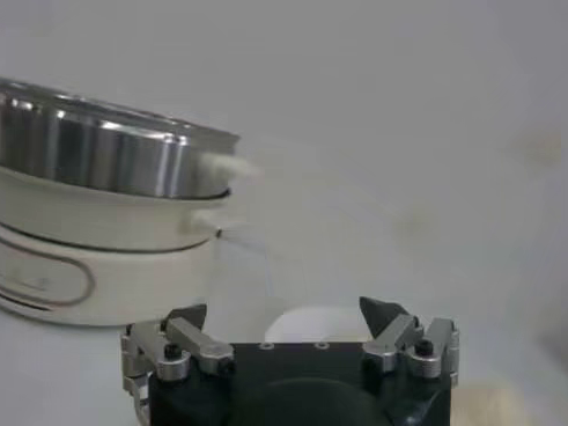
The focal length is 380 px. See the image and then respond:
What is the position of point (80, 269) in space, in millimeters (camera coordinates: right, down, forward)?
(-173, 48, 314)

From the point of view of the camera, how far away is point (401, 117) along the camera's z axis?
0.670 metres

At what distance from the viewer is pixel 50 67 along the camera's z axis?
2.683 feet

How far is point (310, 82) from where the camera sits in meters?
0.715

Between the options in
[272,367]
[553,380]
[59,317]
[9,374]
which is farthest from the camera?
[553,380]

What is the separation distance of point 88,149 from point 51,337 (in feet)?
0.595

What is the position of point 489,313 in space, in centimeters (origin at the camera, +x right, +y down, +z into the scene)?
(34.5, 16.9, 64.8)

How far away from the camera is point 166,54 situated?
0.764 metres

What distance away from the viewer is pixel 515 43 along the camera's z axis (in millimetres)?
618

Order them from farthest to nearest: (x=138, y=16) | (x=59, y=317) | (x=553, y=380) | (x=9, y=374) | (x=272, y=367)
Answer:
(x=138, y=16) > (x=553, y=380) > (x=59, y=317) > (x=9, y=374) > (x=272, y=367)

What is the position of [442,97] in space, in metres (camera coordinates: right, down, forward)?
(0.265, -0.193, 0.653)

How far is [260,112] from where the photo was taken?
73.9 cm

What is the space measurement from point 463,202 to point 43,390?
62.8 centimetres

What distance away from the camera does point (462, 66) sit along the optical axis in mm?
640

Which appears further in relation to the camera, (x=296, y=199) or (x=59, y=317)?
(x=296, y=199)

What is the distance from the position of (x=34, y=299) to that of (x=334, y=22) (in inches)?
25.32

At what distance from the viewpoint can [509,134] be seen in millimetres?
629

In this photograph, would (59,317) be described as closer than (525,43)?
Yes

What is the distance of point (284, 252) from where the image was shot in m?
0.724

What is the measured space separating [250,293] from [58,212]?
1.121ft

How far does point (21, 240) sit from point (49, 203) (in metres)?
0.044

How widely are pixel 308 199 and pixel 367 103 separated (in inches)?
7.85

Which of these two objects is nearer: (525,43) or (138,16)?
(525,43)
